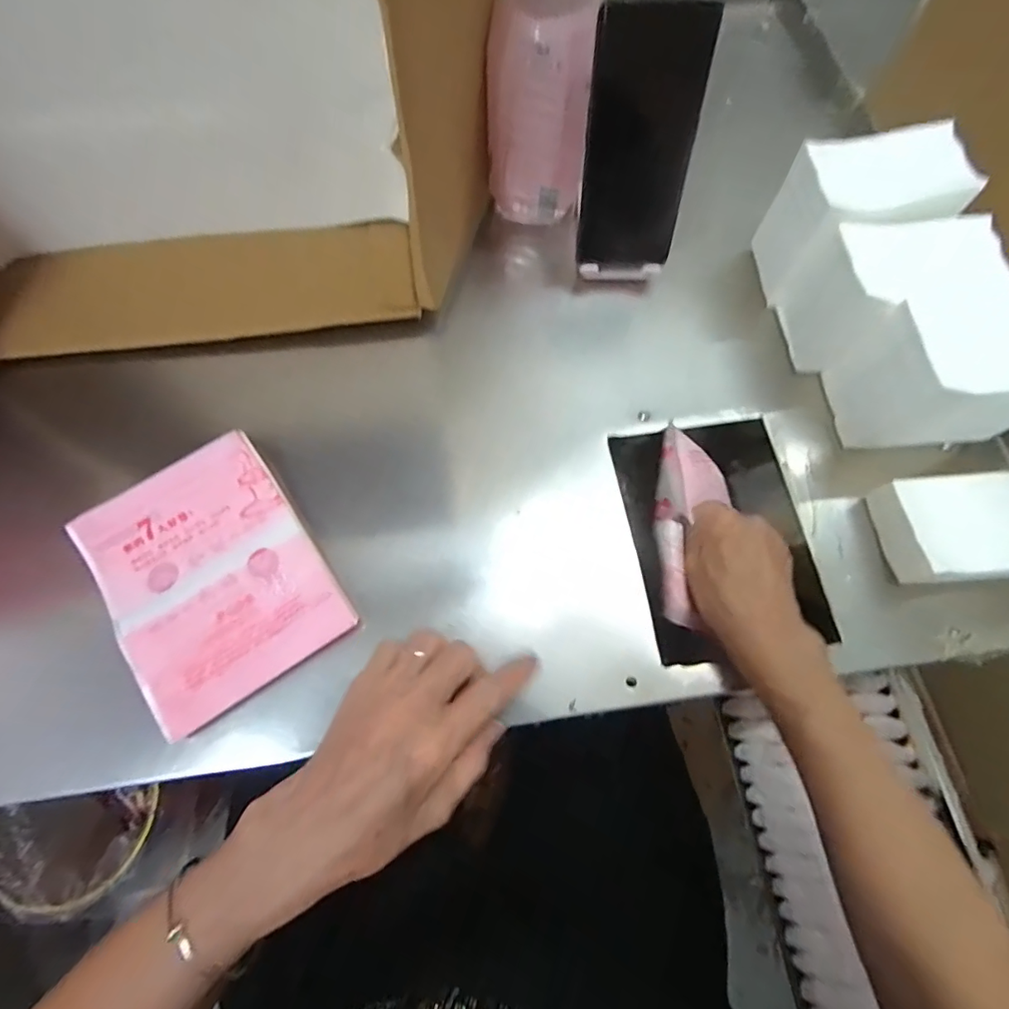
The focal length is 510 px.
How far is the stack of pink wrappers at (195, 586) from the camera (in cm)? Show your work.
Endpoints: (143, 481), (264, 687)
Physical span ≈ 15.6 cm
Span in pixels = √((264 − 143)² + (687 − 481)²) = 239 px
Depth = focal length × physical span ÷ span in pixels = 510 × 15.6 ÷ 239 = 33.3 cm
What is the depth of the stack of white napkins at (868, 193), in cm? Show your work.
Endpoints: (751, 243), (960, 140)
Physical span ≈ 17.9 cm
Span in pixels = √((960 − 751)² + (243 − 140)²) = 233 px
Depth = focal length × physical span ÷ span in pixels = 510 × 17.9 ÷ 233 = 39.2 cm
